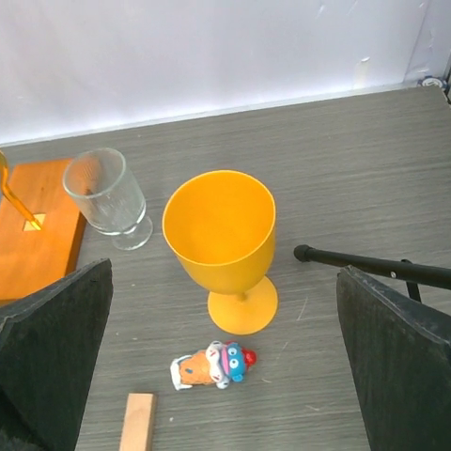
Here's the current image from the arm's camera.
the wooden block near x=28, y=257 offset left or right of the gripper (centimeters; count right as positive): -23.7
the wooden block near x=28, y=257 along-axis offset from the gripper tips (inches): 7.7
